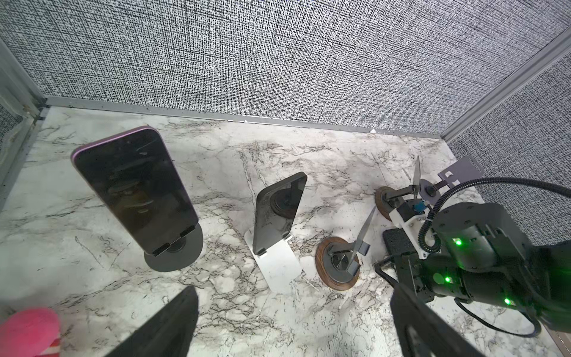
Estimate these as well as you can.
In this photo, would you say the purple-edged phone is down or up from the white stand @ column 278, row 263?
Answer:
up
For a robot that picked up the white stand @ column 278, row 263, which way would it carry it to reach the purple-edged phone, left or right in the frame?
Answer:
left
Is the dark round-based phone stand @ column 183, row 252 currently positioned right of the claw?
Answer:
no
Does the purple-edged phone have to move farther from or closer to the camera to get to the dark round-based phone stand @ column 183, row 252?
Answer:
farther
